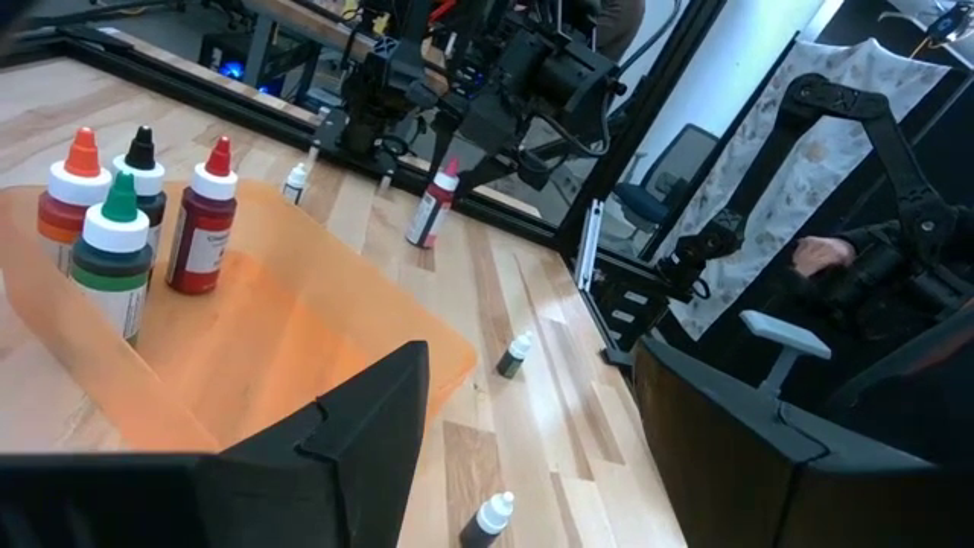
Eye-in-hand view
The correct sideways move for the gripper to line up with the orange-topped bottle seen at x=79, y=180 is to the left.
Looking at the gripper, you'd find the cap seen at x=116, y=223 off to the left in this shot.
